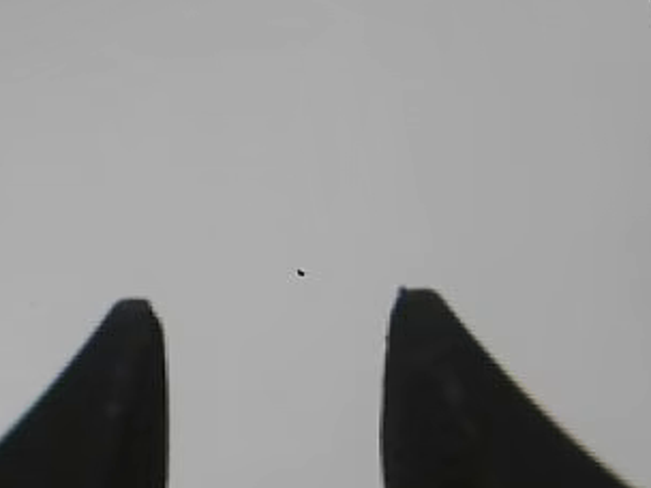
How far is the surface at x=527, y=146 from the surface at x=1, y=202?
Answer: 0.211 metres.
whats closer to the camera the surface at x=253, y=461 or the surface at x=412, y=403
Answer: The surface at x=412, y=403.
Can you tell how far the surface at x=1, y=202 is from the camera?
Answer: 0.399 metres.
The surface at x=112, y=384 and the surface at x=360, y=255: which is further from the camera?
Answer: The surface at x=360, y=255.
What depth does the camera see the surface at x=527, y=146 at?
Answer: 0.431 metres.
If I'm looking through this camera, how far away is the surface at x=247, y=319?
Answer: 0.378 metres.
